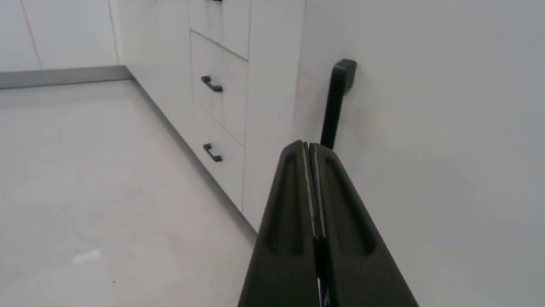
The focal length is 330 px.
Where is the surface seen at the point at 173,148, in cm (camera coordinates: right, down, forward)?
(-43.1, -2.0, 148.8)

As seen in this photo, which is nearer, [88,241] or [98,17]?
[88,241]

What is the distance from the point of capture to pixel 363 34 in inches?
18.45

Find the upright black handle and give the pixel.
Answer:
(337,101)

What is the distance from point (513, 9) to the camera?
0.313m

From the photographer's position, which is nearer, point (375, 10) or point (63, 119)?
point (375, 10)

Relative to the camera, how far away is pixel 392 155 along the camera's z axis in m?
0.460

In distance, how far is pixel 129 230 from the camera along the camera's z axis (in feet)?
3.384

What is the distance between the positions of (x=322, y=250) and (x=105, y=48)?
7.291 feet

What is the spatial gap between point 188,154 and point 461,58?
123.9 centimetres

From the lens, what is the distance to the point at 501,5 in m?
0.320

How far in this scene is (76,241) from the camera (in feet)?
3.206

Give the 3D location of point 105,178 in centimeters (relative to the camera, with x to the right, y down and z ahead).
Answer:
(-61.5, 9.5, 125.3)

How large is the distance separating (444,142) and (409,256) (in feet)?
0.579

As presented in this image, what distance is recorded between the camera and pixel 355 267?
0.080m

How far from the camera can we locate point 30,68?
1.842 m

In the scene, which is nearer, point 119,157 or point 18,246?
point 18,246

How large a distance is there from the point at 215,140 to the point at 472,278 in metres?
0.801
